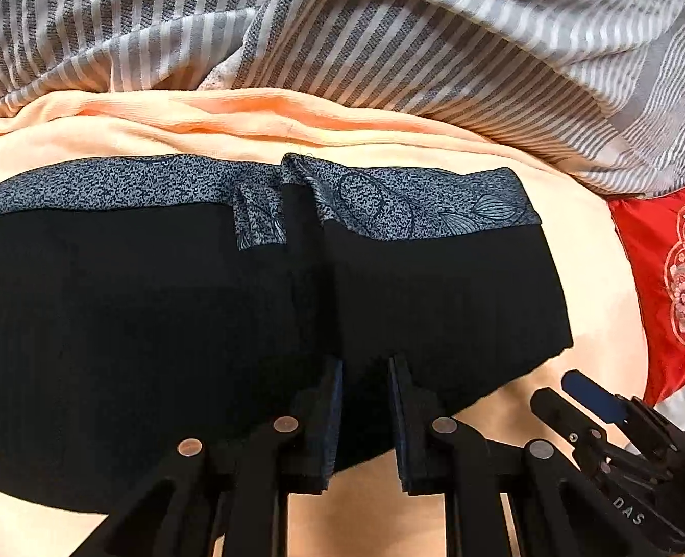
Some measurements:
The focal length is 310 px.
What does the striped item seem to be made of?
It seems to be made of soft woven fabric.
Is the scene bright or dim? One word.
Bright
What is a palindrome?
A palindrome is a word or phrase that reads the same forwards and backwards.
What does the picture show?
A black cloth item with a patterned blue-grey border lies on a peach sheet, with striped fabric behind it and black gripper jaws in front.
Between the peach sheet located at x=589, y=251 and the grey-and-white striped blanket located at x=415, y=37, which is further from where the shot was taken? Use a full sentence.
Of the pair the grey-and-white striped blanket located at x=415, y=37 and the peach sheet located at x=589, y=251, the one farther out is the peach sheet.
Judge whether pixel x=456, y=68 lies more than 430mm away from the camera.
no
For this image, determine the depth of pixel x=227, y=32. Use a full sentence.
Relative to the camera, pixel x=227, y=32 sits at a depth of 149mm.
